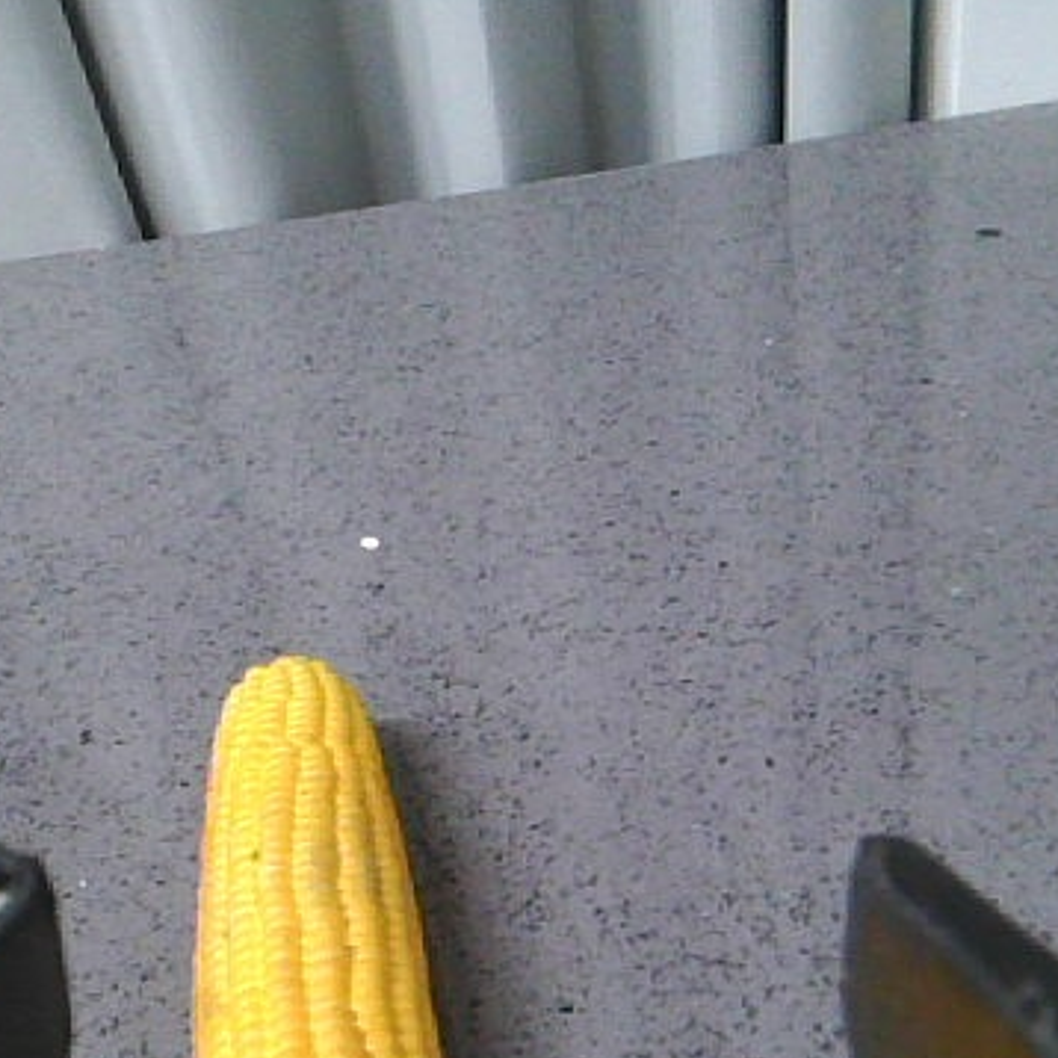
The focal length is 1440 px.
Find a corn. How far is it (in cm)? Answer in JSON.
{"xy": [320, 1009], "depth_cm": 27.7}
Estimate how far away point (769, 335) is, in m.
0.525
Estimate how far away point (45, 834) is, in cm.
39.2
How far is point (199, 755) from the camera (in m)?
0.406
